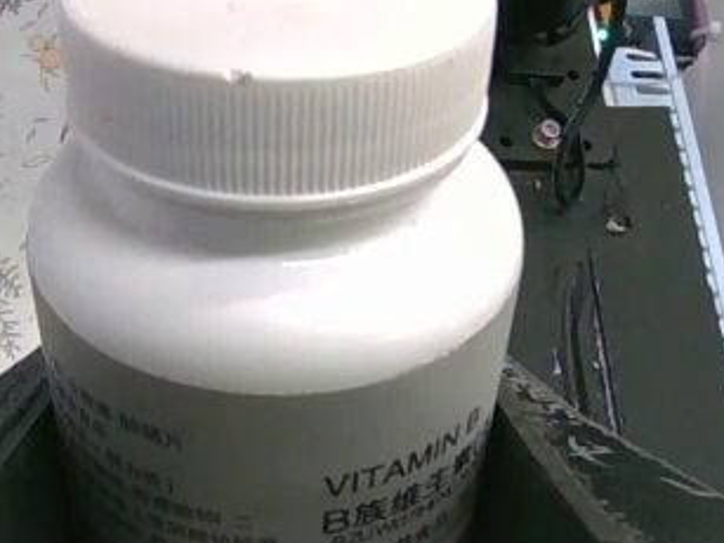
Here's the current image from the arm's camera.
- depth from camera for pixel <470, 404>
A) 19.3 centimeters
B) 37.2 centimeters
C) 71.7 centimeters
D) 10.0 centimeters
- D
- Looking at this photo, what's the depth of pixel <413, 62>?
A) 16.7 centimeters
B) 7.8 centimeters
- B
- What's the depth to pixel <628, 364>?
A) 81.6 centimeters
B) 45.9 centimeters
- B
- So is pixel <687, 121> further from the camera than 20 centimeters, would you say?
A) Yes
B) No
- A
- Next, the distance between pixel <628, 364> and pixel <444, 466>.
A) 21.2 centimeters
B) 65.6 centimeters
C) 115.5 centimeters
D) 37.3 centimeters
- D
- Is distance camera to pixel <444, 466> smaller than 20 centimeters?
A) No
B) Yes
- B
